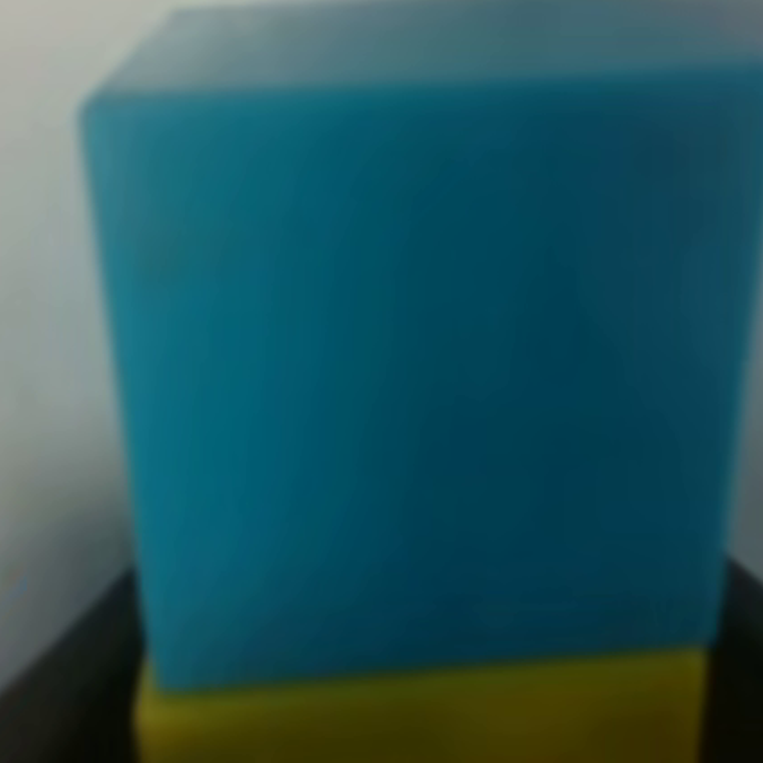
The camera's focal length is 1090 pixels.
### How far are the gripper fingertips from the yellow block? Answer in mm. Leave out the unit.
25

